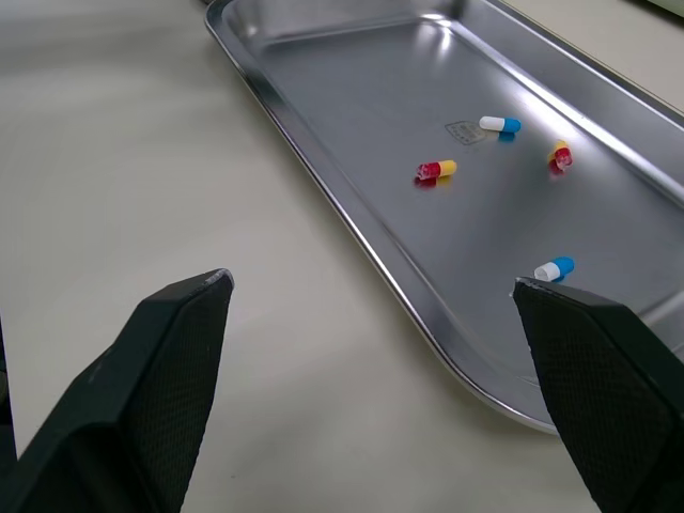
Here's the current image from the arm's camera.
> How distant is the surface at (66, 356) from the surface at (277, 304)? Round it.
Best guess: 0.07 m.
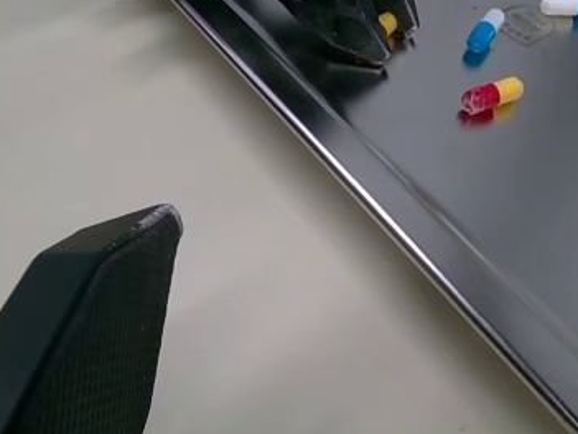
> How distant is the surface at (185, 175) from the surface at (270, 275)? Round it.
Best guess: 0.04 m.
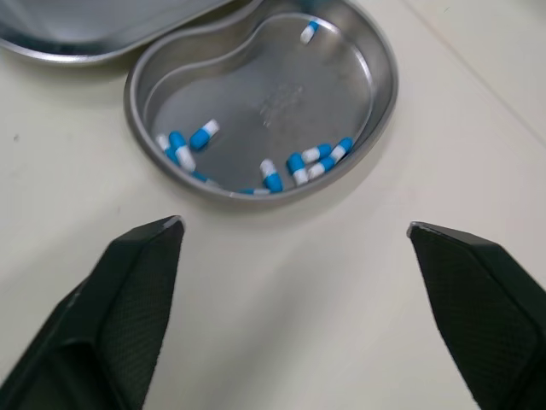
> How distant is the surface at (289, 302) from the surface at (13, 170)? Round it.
Best guess: 0.15 m.
